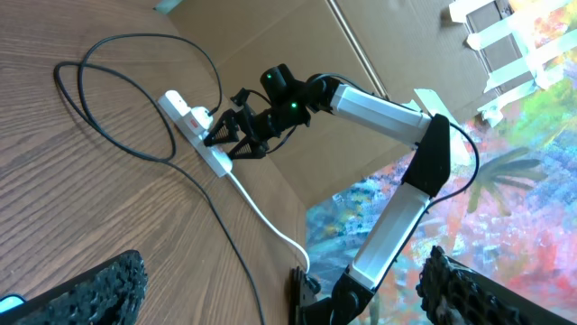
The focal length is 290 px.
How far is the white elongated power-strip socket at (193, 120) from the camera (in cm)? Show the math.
Physical size ≈ 20.3 cm
Opposite edges: (169, 90), (231, 167)
Size in the image = √((231 - 169)² + (167 - 90)²) = 99 px
Distance = focal length · physical size / size in the image = 290 · 20.3 / 99 = 59.5 cm
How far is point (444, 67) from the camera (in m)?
0.907
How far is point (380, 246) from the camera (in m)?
0.512
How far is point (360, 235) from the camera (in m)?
1.153
